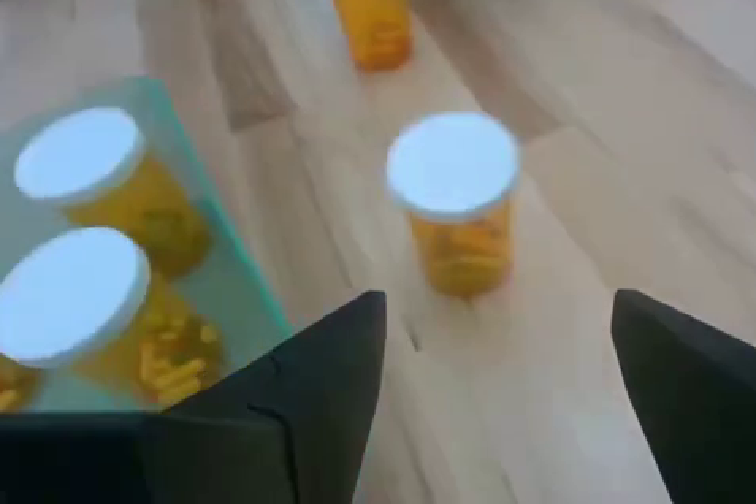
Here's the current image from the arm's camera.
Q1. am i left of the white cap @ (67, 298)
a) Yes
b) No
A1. b

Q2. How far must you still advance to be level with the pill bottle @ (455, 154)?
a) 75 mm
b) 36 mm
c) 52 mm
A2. a

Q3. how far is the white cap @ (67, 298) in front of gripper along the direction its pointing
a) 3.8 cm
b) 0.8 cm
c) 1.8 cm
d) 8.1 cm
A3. a

